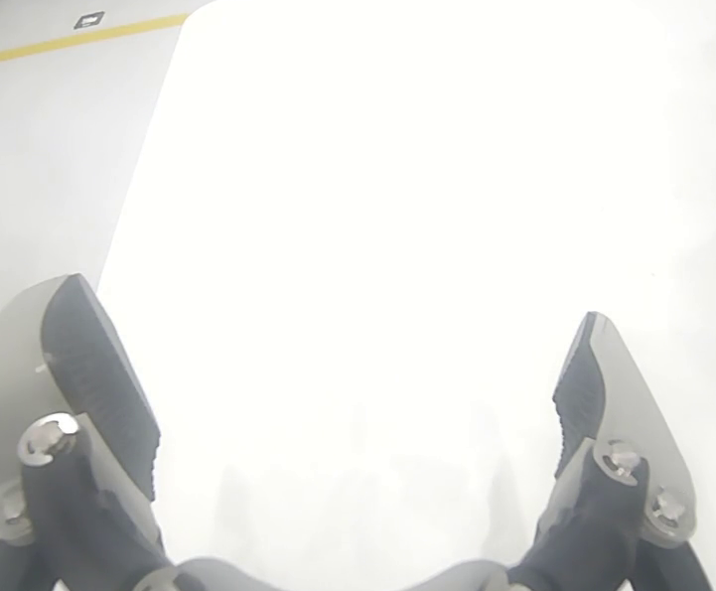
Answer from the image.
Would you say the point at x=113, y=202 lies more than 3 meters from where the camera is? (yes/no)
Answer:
No.
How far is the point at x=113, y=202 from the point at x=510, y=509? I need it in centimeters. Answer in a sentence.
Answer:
The point at x=113, y=202 and the point at x=510, y=509 are 149.2 centimeters apart.
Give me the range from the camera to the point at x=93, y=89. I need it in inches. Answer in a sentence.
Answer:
Seen from the camera, the point at x=93, y=89 lies at a depth of 69.2 inches.
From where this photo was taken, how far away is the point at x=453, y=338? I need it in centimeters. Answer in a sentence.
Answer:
The point at x=453, y=338 appears at a camera distance of 23.5 centimeters.
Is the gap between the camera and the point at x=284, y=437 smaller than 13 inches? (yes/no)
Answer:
Yes.
